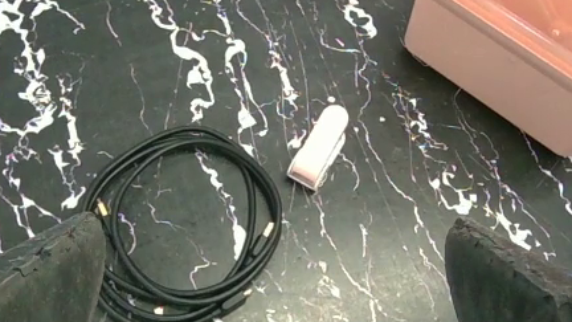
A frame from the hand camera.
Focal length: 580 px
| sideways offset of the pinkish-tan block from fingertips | right by 31 mm |
